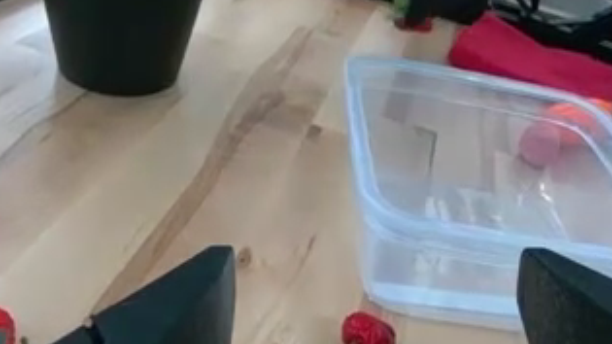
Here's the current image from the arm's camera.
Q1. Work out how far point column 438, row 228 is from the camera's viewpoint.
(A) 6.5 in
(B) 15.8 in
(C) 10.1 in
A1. (C) 10.1 in

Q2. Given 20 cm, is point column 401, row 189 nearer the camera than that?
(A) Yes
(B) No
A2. (B) No

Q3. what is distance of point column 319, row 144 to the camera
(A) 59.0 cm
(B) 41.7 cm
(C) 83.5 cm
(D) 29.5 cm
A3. (B) 41.7 cm

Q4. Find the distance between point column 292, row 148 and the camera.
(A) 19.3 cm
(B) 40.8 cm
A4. (B) 40.8 cm

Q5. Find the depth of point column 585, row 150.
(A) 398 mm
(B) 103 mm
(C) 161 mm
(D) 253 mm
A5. (A) 398 mm

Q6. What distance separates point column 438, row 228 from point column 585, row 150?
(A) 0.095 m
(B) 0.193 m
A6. (B) 0.193 m

